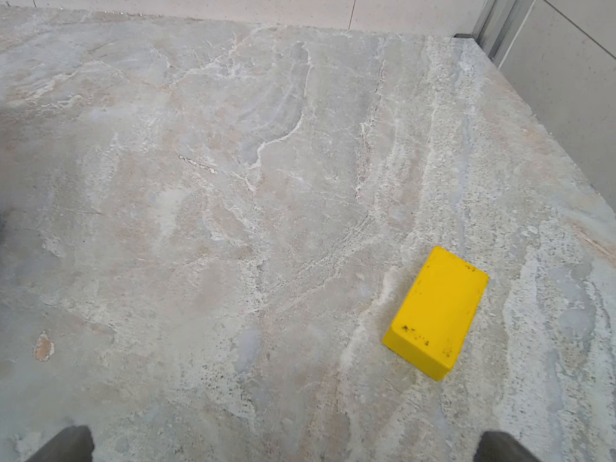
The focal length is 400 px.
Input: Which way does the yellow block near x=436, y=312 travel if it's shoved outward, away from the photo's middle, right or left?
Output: right
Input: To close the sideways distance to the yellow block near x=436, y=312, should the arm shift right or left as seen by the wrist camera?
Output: right
